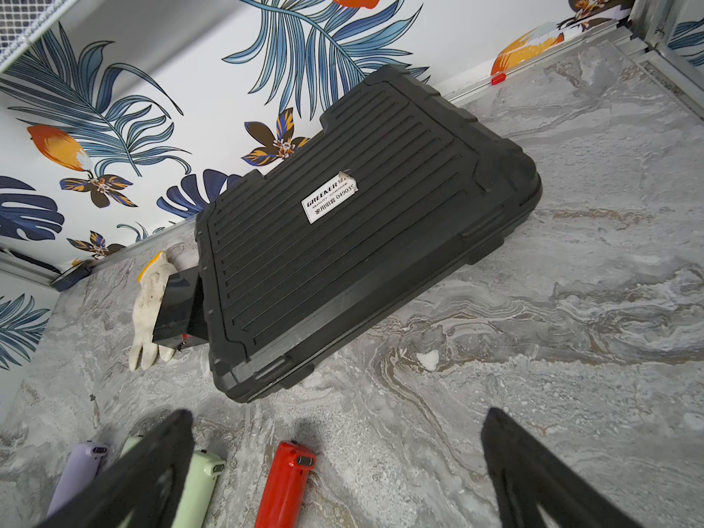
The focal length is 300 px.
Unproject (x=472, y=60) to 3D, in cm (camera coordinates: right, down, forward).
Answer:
(17.4, -27.3, 42.8)

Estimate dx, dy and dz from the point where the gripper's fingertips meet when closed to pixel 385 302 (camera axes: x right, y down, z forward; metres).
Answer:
(0.035, -0.015, 0.189)

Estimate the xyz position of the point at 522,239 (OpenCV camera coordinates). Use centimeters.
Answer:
(17.3, -2.4, 30.8)

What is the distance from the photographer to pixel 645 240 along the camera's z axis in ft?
0.87

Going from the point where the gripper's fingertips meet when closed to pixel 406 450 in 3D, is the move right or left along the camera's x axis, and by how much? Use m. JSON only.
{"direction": "right", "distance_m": 0.052}

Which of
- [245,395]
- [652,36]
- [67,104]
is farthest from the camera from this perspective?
[67,104]

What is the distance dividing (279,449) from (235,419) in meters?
0.10

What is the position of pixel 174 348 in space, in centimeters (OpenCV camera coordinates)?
(-26.2, 11.5, 42.6)

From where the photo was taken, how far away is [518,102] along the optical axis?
38.0 cm

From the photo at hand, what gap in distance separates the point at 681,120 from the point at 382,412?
0.39 meters

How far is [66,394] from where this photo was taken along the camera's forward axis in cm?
50.6

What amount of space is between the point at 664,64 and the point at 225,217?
538 mm

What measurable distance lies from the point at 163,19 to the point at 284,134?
0.660ft

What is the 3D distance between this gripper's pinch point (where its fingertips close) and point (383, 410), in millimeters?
216

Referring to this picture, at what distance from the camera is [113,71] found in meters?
0.38

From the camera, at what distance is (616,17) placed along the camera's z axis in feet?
1.29

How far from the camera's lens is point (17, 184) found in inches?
20.06

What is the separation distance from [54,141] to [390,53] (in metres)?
0.54

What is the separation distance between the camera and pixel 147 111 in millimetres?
432

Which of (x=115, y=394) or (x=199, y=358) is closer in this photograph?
(x=199, y=358)

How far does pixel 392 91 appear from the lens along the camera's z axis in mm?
366

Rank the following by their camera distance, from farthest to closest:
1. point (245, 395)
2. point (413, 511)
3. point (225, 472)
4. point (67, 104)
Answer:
point (67, 104), point (225, 472), point (245, 395), point (413, 511)

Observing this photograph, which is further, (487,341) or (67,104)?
(67,104)

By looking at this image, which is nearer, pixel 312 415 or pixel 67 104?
pixel 312 415

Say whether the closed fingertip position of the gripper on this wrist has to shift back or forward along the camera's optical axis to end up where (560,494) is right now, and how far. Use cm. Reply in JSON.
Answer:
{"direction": "back", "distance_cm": 2.6}

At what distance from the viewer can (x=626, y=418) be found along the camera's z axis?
0.740 feet

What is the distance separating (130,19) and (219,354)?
388 millimetres
